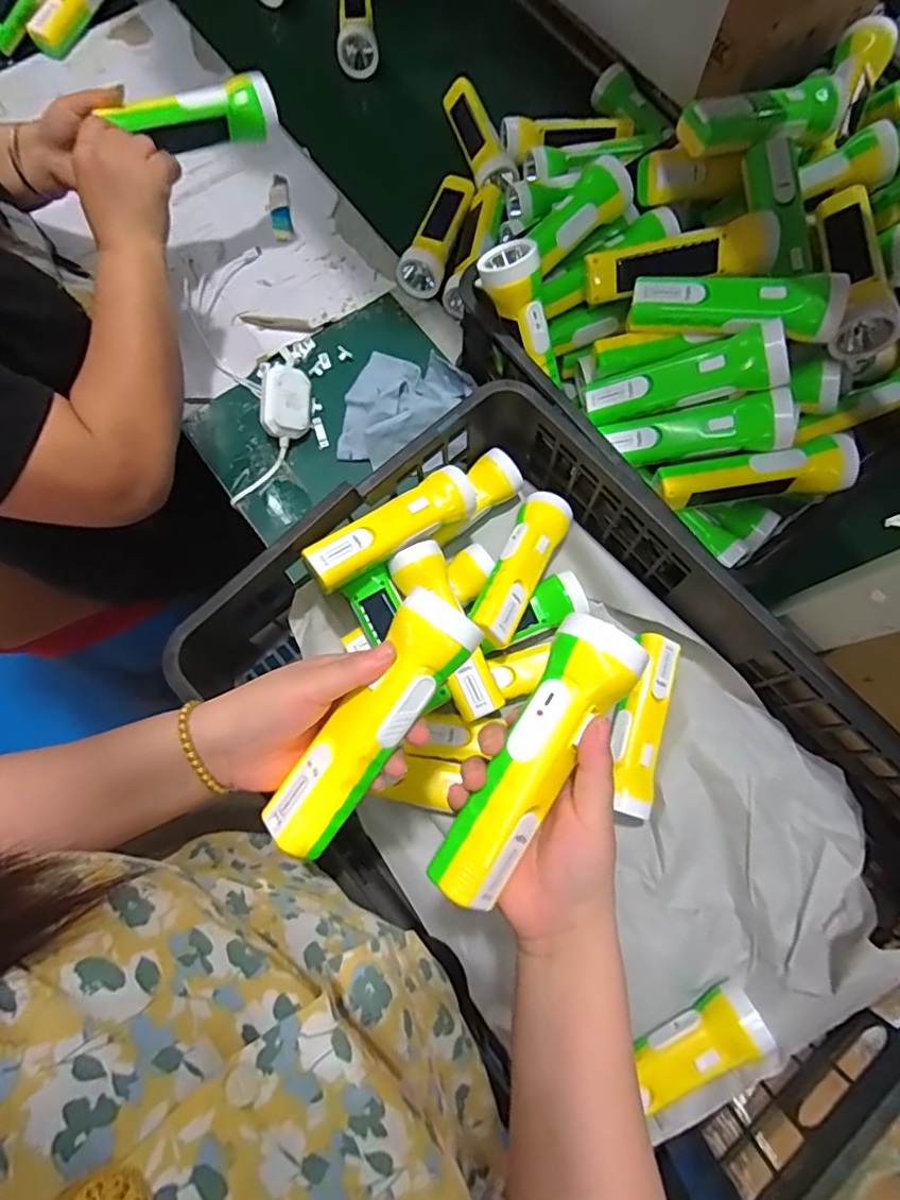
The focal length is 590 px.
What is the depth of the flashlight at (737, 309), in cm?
52.2
